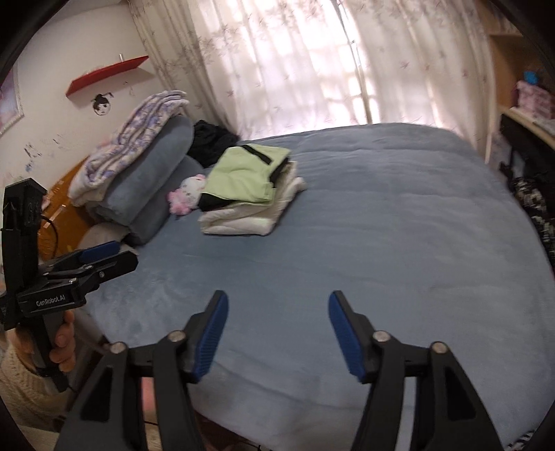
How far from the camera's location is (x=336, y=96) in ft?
3.636

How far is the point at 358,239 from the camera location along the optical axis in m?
0.520

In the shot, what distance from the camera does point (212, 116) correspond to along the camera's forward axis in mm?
1419

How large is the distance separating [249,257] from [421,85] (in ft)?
4.433

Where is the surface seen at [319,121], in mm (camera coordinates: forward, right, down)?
(1268, 276, -803)

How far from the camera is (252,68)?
1086 mm

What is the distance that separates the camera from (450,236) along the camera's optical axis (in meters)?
0.427

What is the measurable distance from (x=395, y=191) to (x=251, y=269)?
517 millimetres

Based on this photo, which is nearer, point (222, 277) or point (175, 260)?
point (222, 277)

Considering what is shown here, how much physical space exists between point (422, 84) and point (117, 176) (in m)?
1.642

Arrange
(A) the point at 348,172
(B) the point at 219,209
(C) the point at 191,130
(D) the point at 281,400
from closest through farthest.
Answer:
(D) the point at 281,400
(B) the point at 219,209
(A) the point at 348,172
(C) the point at 191,130

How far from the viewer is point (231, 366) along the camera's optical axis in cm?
36.3

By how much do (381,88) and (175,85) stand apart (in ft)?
5.032

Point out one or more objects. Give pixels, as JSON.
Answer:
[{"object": "red wall shelf", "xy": [108, 75]}]

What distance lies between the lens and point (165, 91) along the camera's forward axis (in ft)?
2.476

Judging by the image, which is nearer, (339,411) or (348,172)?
(339,411)

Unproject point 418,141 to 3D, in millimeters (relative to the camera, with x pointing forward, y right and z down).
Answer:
(812, 698, -491)

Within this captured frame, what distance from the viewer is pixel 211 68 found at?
3.598 feet
